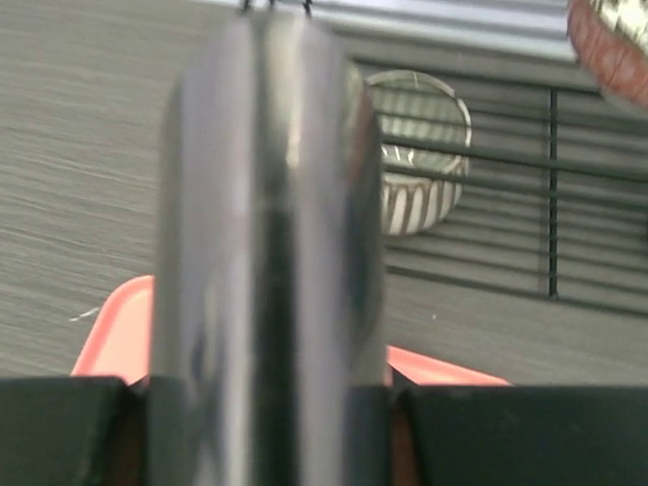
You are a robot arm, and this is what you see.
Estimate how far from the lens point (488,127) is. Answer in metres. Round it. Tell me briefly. Point (488,127) sits about 0.42 m away.
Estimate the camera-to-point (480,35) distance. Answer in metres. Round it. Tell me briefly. 0.47 m from the camera.
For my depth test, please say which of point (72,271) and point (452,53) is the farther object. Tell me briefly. Point (452,53) is deeper.
